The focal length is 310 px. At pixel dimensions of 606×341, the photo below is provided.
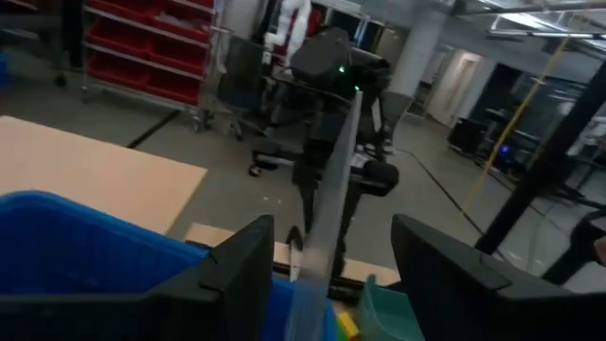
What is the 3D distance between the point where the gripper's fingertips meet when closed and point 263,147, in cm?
29.9

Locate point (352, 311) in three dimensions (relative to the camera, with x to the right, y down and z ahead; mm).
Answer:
(124, 359, 794)

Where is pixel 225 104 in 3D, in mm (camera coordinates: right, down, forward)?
(-879, -762, 3399)

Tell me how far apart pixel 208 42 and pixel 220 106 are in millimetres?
703

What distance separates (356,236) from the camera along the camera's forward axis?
248.1cm

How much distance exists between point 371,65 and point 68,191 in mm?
853

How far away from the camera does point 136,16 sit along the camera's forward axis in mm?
2838

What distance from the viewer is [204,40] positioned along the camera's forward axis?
2.99m

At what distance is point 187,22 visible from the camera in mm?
2990

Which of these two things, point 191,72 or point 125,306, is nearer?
point 125,306

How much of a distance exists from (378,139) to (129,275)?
1.690 feet

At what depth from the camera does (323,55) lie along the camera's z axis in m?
0.37

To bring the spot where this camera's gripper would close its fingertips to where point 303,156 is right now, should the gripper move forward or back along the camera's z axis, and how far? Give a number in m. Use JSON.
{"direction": "forward", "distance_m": 0.287}

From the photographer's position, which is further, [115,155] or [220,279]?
[115,155]

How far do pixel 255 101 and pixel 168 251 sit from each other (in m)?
3.06

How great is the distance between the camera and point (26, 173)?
0.83m

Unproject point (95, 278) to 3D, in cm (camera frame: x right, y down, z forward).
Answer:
(-37.4, 18.7, 54.1)

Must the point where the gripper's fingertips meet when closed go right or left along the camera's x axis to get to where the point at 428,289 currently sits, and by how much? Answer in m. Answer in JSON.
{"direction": "right", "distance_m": 0.023}

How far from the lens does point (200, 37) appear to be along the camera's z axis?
9.747 feet

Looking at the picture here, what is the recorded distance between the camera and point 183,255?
1.717 feet

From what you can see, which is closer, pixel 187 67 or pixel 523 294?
pixel 523 294

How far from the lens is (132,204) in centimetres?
85.7

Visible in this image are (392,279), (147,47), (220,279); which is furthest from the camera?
(147,47)

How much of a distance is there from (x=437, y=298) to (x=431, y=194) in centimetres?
396.8

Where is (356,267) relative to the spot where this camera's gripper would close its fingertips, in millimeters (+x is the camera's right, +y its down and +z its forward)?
(148, 270, 827)

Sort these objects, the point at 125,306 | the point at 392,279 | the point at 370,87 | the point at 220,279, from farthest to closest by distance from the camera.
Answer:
1. the point at 392,279
2. the point at 370,87
3. the point at 220,279
4. the point at 125,306

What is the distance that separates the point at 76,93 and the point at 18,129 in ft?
8.47
